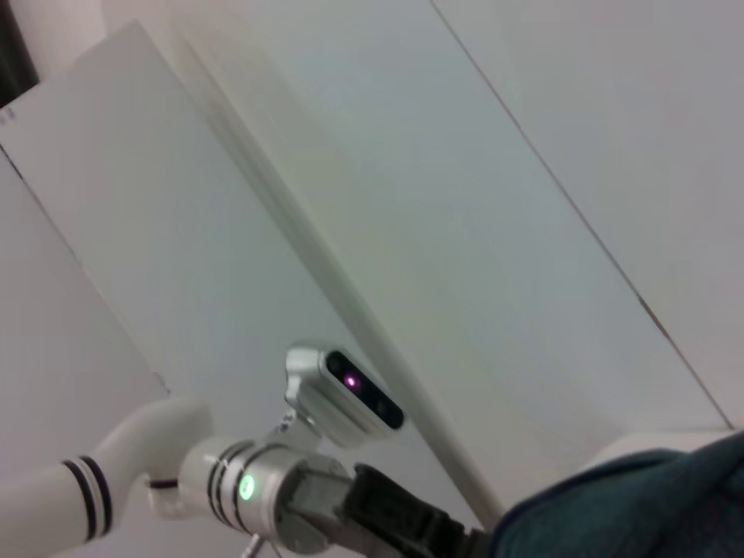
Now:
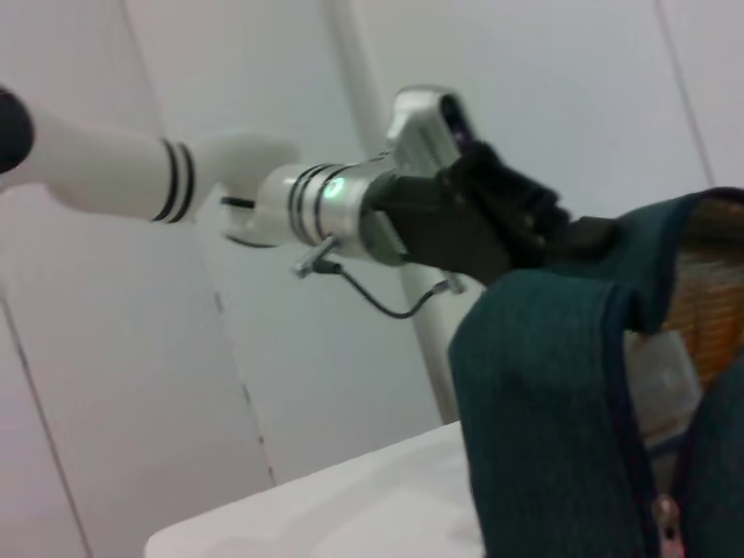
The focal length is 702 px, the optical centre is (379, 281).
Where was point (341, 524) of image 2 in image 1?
out of view
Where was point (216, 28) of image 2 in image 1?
[143, 218]
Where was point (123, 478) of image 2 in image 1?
out of view
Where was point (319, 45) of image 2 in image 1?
[243, 202]
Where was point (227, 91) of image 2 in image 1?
[171, 271]
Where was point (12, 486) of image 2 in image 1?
out of view
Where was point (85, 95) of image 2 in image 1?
[40, 320]
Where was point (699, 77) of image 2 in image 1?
[574, 192]
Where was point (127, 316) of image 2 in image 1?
[145, 510]
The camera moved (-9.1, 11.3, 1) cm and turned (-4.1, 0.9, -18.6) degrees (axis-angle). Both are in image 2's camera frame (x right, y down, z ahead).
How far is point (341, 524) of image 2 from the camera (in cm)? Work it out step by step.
Same point in image 1: out of view, so can't triangulate
Depth ≈ 59.2 cm
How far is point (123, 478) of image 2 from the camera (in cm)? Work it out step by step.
Same point in image 1: out of view, so can't triangulate
Depth ≈ 149.3 cm
